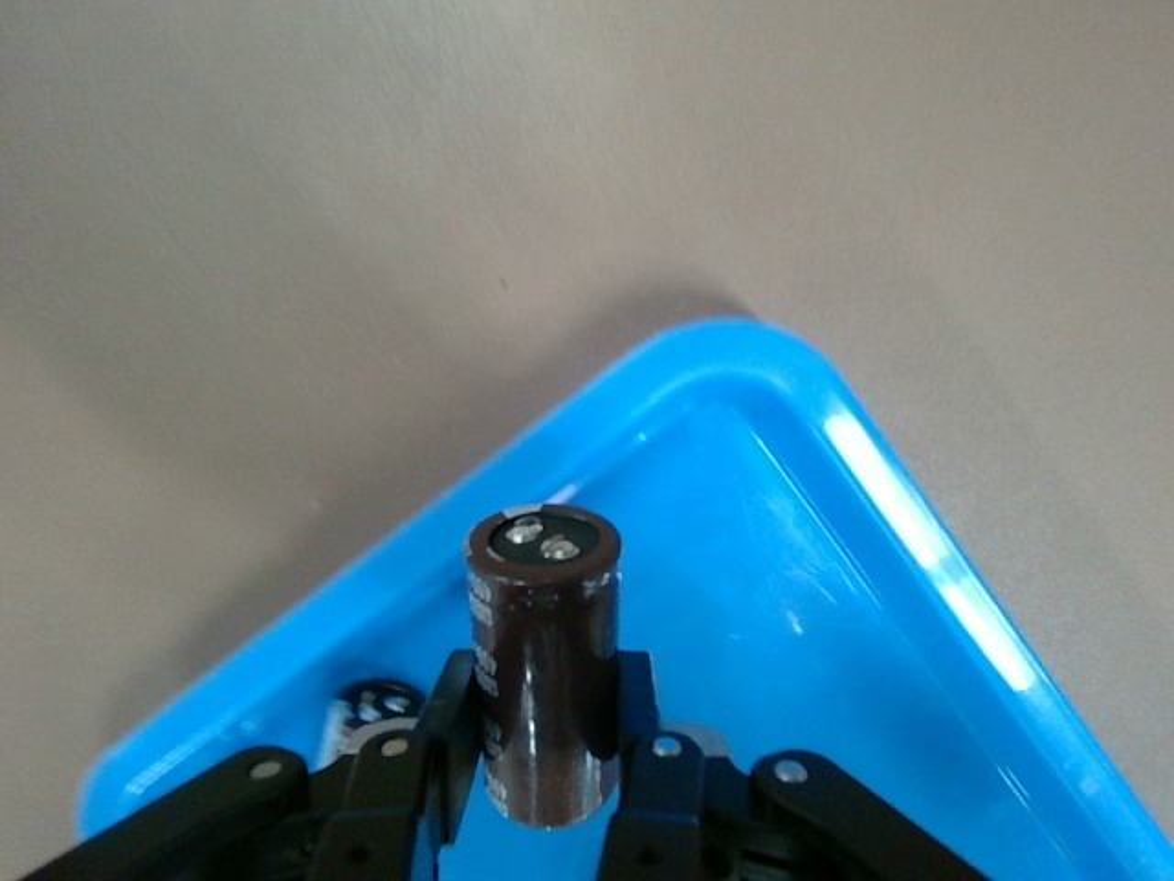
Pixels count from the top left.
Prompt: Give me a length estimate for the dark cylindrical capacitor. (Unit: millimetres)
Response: 66 mm.

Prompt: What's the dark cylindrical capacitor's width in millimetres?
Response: 28 mm.

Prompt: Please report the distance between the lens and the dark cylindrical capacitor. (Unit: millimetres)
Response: 132 mm.

